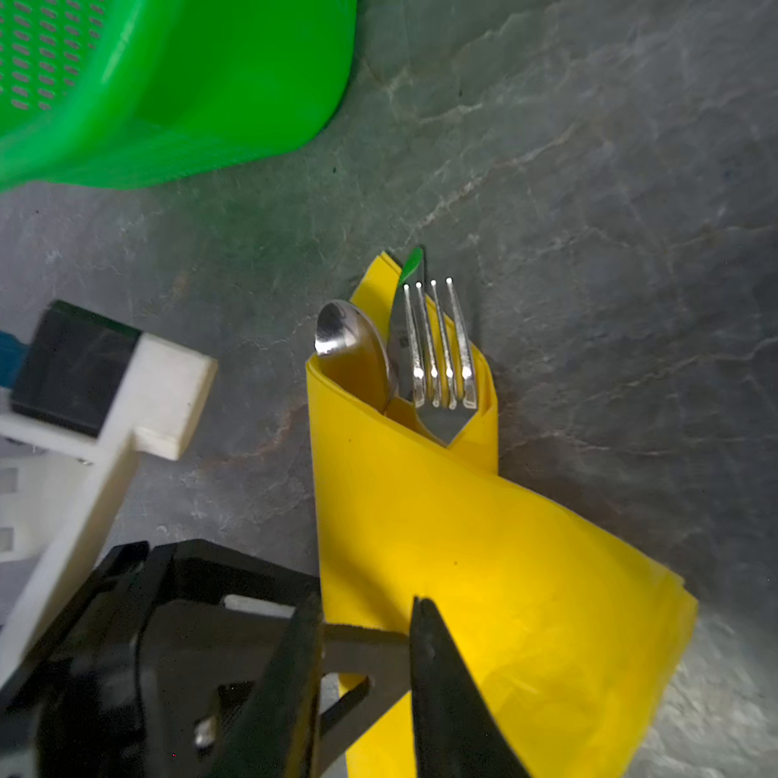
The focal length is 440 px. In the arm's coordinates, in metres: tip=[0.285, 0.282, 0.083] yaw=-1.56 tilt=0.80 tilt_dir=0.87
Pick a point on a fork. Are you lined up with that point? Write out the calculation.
Fork: at (445, 384)
Where the gripper would land, going straight down: (457, 555)
Gap right in the picture ≈ -0.012 m
Gap up in the picture ≈ 0.048 m
Picture right, in the arm's axes = (cos(yaw), sin(yaw)) = (cos(-1.56), sin(-1.56)) = (0.011, -1.000)
Picture up, in the arm's axes = (-sin(yaw), cos(yaw)) = (1.000, 0.011)
Move = gap right × picture right + gap up × picture up = -0.012 × (0.011, -1.000) + 0.048 × (1.000, 0.011) = (0.048, 0.013) m
Goal = tip + move = (0.285, 0.282) + (0.048, 0.013) = (0.333, 0.295) m
Distance to move = √(0.048² + 0.013²) = 0.050 m
Lined up (within 0.02 m)? 0.050 ≥ 0.02, so no
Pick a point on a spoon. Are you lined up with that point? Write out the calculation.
Spoon: at (354, 363)
Where the gripper would land, going straight down: (457, 555)
Gap right in the picture ≈ -0.043 m
Gap up in the picture ≈ 0.055 m
Picture right, in the arm's axes = (cos(yaw), sin(yaw)) = (cos(-1.56), sin(-1.56)) = (0.011, -1.000)
Picture up, in the arm's axes = (-sin(yaw), cos(yaw)) = (1.000, 0.011)
Move = gap right × picture right + gap up × picture up = -0.043 × (0.011, -1.000) + 0.055 × (1.000, 0.011) = (0.055, 0.044) m
Goal = tip + move = (0.285, 0.282) + (0.055, 0.044) = (0.340, 0.326) m
Distance to move = √(0.055² + 0.044²) = 0.070 m
Lined up (within 0.02 m)? 0.070 ≥ 0.02, so no
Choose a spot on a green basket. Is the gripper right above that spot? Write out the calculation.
Green basket: at (95, 93)
Where the gripper would land, going straight down: (457, 555)
Gap right in the picture ≈ -0.056 m
Gap up in the picture ≈ 0.114 m
Picture right, in the arm's axes = (cos(yaw), sin(yaw)) = (cos(-1.56), sin(-1.56)) = (0.011, -1.000)
Picture up, in the arm's axes = (-sin(yaw), cos(yaw)) = (1.000, 0.011)
Move = gap right × picture right + gap up × picture up = -0.056 × (0.011, -1.000) + 0.114 × (1.000, 0.011) = (0.113, 0.057) m
Goal = tip + move = (0.285, 0.282) + (0.113, 0.057) = (0.398, 0.339) m
Distance to move = √(0.113² + 0.057²) = 0.127 m
Lined up (within 0.02 m)? 0.127 ≥ 0.02, so no
